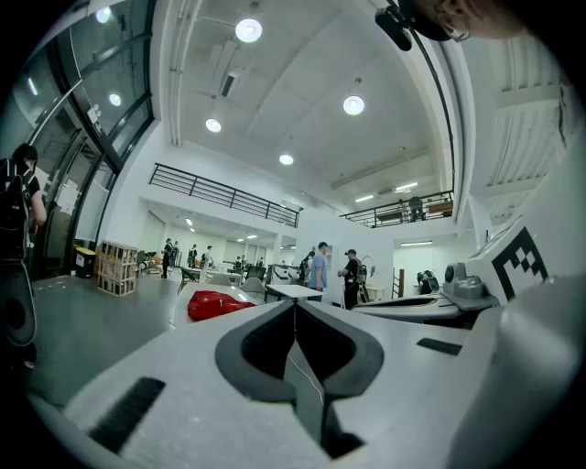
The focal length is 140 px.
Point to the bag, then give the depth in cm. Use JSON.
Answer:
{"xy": [218, 303], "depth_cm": 69.3}

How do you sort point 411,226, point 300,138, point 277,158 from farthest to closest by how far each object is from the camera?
point 277,158
point 300,138
point 411,226

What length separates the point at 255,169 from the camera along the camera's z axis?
5.44 m

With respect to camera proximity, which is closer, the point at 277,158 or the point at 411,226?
the point at 411,226

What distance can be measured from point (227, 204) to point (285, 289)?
13.144ft

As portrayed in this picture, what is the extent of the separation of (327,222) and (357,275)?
2.60 m

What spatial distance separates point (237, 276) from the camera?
183.23 inches

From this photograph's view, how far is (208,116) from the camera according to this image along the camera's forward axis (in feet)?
10.24

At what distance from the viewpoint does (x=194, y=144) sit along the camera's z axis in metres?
4.07

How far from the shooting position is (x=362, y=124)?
135.56 inches

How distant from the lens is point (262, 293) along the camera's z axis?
238.5cm

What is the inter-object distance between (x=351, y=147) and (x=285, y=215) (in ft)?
12.56

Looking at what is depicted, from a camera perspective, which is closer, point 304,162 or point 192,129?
point 192,129

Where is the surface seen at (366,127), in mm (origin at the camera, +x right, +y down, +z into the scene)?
(2387, -3459, 3525)

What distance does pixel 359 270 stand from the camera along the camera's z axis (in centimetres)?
256.5

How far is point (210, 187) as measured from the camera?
14.351 ft

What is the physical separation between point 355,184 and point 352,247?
13.208 feet

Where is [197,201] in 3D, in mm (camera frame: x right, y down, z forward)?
(-3236, -1118, 4071)
